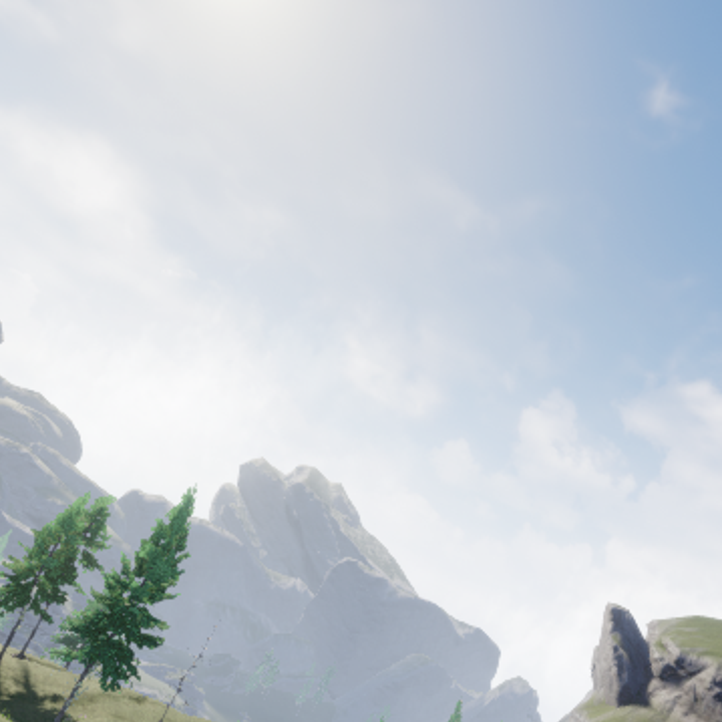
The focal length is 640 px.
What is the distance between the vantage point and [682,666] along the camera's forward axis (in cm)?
5884

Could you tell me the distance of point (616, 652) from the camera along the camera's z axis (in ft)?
212

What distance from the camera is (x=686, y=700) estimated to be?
55664mm

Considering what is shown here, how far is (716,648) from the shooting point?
195 ft

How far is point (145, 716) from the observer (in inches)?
1887

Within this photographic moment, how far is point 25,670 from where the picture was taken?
47.9 m

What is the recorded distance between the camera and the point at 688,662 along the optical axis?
192 feet

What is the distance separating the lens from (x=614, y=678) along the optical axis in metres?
62.8
